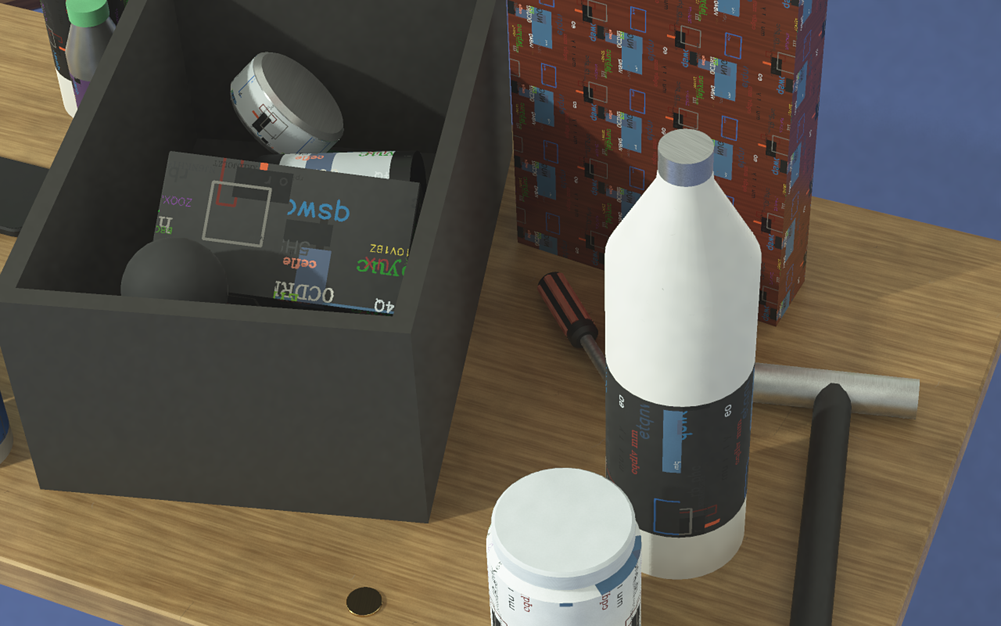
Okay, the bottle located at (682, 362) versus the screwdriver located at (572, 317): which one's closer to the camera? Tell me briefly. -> It's the bottle.
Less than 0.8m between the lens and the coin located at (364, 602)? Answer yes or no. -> No
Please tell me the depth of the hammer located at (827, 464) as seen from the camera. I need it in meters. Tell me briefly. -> It's roughly 1.36m from the lens.
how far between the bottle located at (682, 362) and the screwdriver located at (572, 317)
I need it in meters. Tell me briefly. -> Somewhere around 0.28m.
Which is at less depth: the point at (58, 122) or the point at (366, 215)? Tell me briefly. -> The point at (366, 215) is closer.
